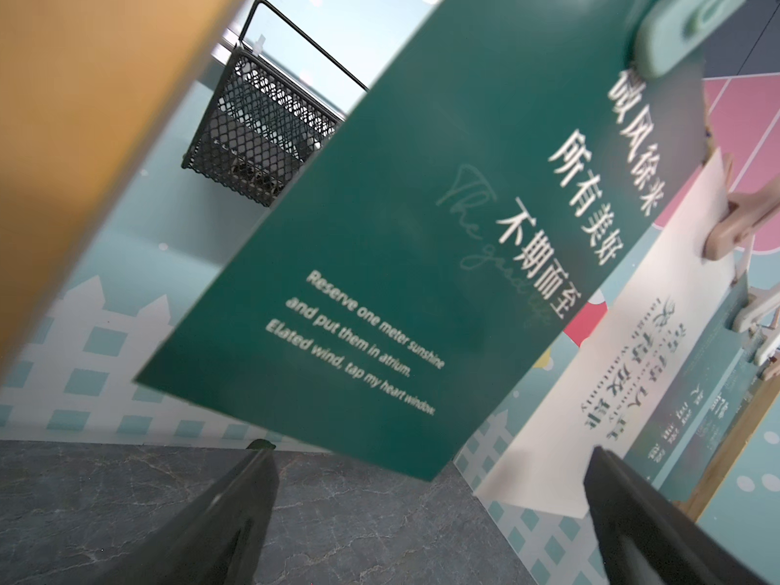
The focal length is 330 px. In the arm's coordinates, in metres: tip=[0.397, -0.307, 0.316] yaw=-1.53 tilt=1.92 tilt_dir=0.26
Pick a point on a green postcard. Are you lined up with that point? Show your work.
Green postcard: pixel (410, 228)
Going straight down, the gripper lands at: (427, 468)
Error right in the image ≈ -0.036 m
Error up in the image ≈ -0.009 m (as if seen from straight overhead; perspective puts the point's pixel above the landing spot)
Image right, in the arm's axes = (cos(yaw), sin(yaw)) = (cos(-1.53), sin(-1.53)) = (0.041, -0.999)
Image up, in the arm's axes = (-sin(yaw), cos(yaw)) = (0.999, 0.041)
Move = error right × image right + error up × image up = -0.036 × (0.041, -0.999) + (-0.009) × (0.999, 0.041) = (-0.010, 0.036) m
Goal = tip + move = (0.397, -0.307) + (-0.010, 0.036) = (0.387, -0.271) m
Length of the move = √((-0.010)² + 0.036²) = 0.037 m
Lined up (within 0.02 m)? 0.037 ≥ 0.02, so no
